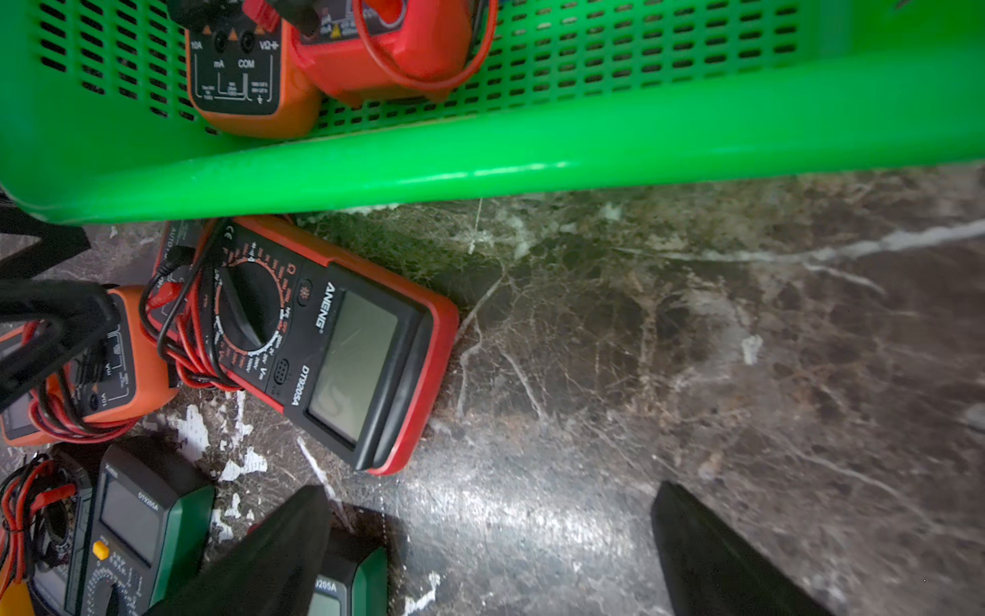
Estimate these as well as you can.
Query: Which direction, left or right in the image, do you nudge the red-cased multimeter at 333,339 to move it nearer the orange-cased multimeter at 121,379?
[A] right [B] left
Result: [B] left
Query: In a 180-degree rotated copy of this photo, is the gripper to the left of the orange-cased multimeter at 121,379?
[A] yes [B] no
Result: [A] yes
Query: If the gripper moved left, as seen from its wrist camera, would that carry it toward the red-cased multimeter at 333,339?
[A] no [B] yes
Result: [B] yes
